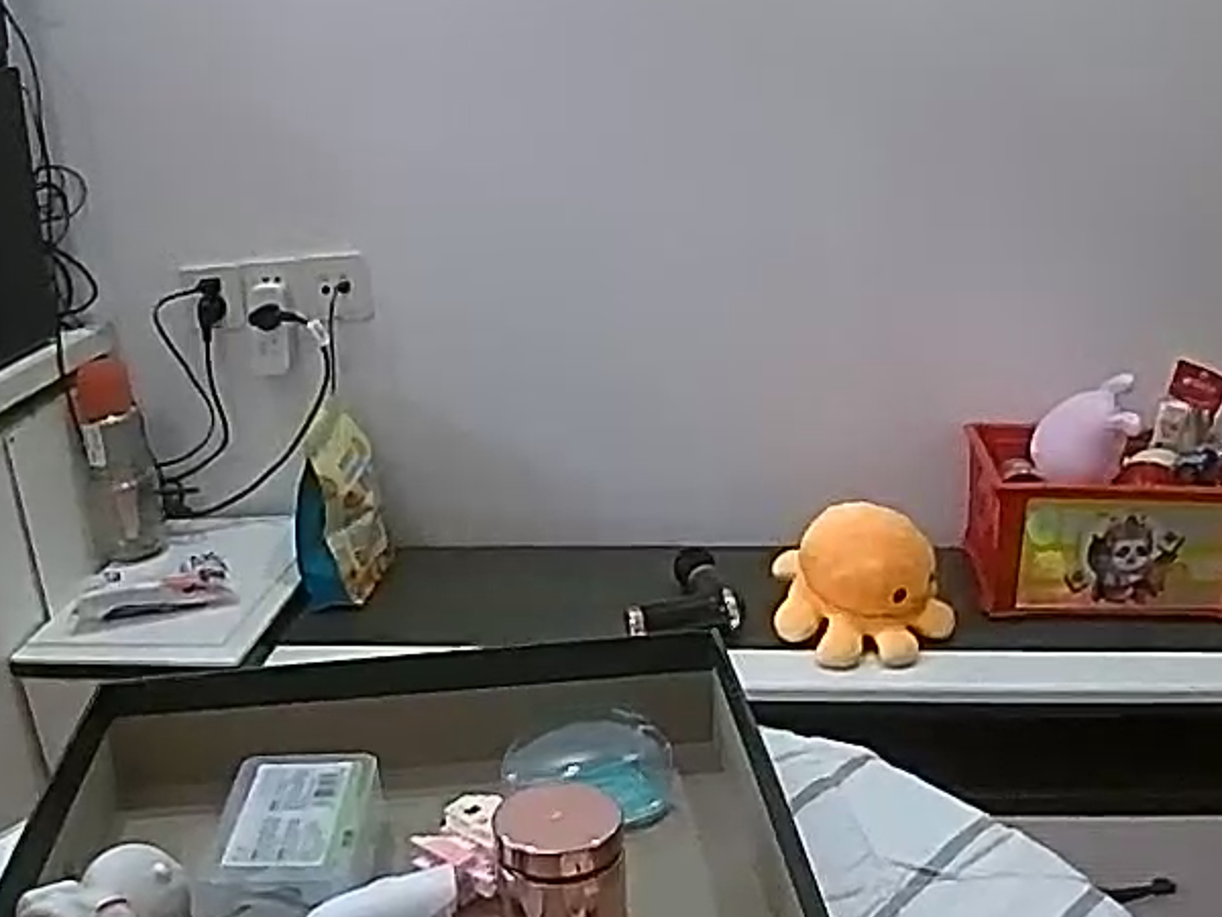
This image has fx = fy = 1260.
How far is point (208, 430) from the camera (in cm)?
160.6
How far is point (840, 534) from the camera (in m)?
1.276
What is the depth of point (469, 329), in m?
1.511
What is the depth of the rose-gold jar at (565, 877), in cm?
42.7
